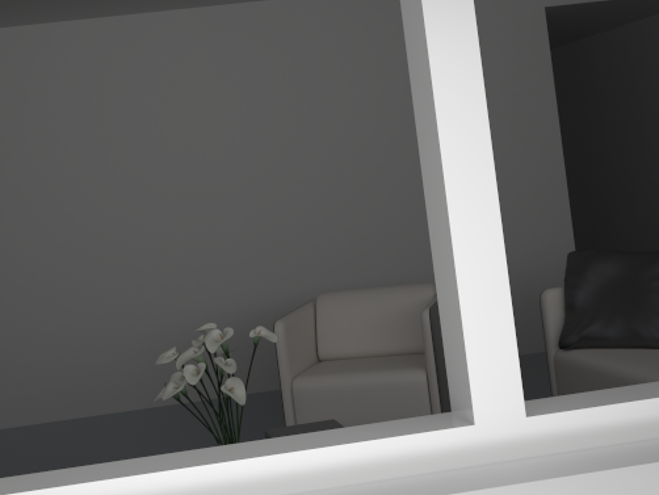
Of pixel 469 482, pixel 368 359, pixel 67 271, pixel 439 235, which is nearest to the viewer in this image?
pixel 469 482

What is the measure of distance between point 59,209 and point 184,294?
960mm

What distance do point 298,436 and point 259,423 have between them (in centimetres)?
476

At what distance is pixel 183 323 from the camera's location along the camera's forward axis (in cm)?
736

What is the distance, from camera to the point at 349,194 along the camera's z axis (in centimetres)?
755

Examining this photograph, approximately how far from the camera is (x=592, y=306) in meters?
5.56

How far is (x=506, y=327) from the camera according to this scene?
5.84 ft

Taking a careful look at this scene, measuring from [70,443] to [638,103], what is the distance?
5.61 m

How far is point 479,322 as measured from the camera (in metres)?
1.77

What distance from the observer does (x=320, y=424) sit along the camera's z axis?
482cm

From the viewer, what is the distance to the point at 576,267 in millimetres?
5665

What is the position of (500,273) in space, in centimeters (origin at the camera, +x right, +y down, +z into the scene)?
(25, 4, 178)

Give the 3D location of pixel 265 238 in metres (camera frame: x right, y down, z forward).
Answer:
(-0.41, -0.06, 7.45)

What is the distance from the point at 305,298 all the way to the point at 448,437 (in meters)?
5.76

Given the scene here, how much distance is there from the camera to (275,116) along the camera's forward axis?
7432 millimetres

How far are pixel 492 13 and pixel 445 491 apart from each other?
6.41 meters

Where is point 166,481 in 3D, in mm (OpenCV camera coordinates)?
(-237, 337, 1680)

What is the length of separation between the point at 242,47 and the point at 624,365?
11.2ft

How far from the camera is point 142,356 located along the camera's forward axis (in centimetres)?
731

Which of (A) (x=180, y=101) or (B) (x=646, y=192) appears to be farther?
(B) (x=646, y=192)

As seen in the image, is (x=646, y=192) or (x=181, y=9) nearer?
(x=181, y=9)

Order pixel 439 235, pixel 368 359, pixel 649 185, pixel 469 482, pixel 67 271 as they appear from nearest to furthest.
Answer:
pixel 469 482 → pixel 439 235 → pixel 368 359 → pixel 67 271 → pixel 649 185

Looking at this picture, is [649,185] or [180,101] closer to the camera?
[180,101]
